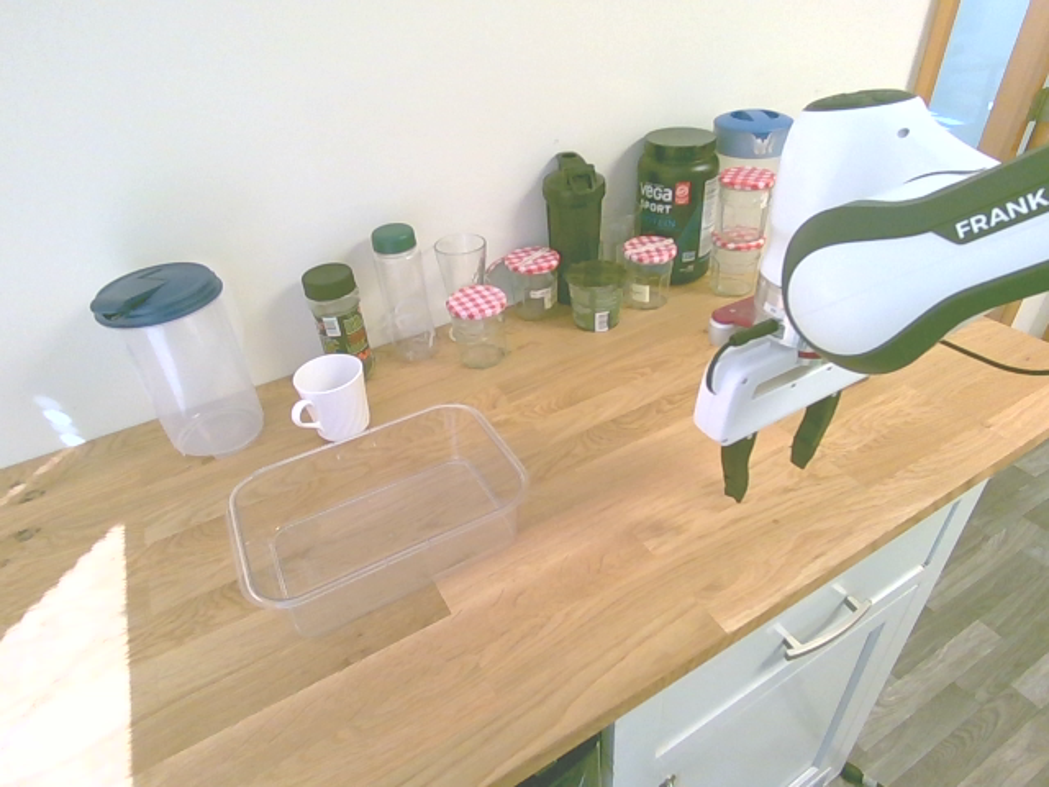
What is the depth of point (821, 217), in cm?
37.2
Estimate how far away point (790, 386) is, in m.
0.536
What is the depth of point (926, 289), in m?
0.327
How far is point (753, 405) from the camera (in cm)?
52.2
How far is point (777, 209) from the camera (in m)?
0.471
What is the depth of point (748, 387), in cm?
50.6
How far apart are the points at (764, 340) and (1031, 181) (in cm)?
23.5
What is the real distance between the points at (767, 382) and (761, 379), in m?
0.011
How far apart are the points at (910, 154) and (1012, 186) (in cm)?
13.2
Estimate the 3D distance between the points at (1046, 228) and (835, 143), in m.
0.164
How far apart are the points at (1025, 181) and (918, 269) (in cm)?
5.6
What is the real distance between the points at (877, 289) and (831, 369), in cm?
23.1
